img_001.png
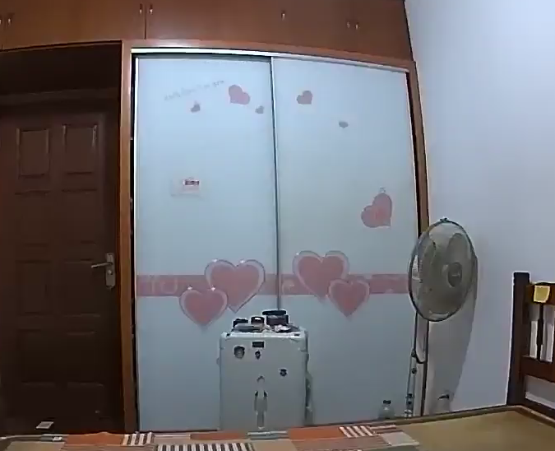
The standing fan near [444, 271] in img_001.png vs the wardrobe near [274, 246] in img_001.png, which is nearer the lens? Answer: The standing fan
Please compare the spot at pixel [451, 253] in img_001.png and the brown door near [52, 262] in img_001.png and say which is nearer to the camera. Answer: The spot at pixel [451, 253] in img_001.png
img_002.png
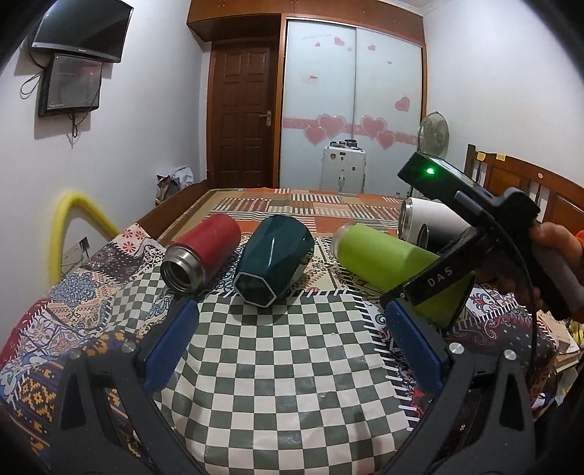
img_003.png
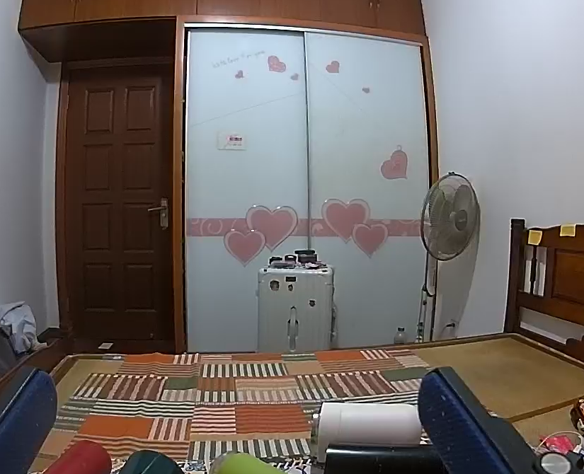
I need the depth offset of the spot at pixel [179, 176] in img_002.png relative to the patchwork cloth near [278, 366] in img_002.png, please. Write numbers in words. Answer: One hundred fifty-one centimetres
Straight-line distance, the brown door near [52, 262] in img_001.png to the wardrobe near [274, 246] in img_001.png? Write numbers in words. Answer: One hundred thirty-five centimetres
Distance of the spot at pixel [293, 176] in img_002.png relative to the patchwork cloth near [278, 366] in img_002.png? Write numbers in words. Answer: Two hundred thirteen centimetres
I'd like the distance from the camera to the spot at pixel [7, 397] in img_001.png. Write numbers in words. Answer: Two hundred sixty-two centimetres
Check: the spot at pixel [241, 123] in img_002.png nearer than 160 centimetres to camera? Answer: No
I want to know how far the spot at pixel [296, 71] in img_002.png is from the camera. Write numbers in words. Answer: One hundred seventy-two centimetres
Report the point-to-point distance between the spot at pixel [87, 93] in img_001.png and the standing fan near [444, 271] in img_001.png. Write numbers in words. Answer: Two hundred twenty-nine centimetres
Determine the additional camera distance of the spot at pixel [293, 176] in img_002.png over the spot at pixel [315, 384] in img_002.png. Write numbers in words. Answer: Two hundred three centimetres
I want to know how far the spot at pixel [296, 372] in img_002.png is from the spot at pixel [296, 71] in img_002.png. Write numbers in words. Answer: Two hundred twenty-eight centimetres
